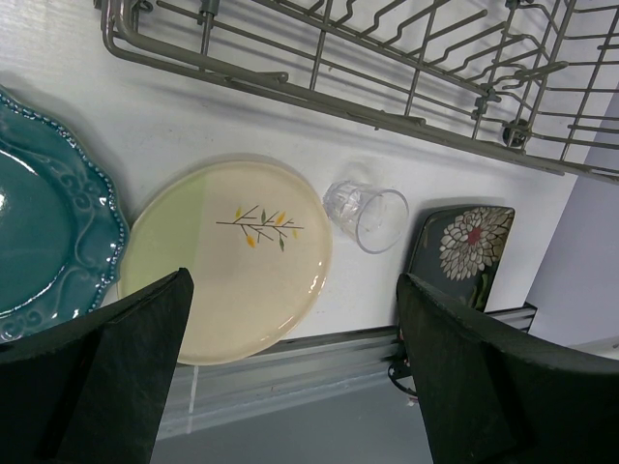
Q: ok so point (14, 304) and point (411, 291), which one is further away from the camera in this shot
A: point (14, 304)
Q: What's the camera depth reading for point (418, 148)?
A: 44.1 cm
Q: Quick sanity check: point (435, 421) more than 8 cm out from the camera?
A: yes
Q: Distance of point (52, 398) from camera < 3 cm?
A: no
Q: Distance of point (567, 197) from the lens?
A: 67.4 cm
Q: How far back from the lens is point (418, 80)?
A: 40.0 cm
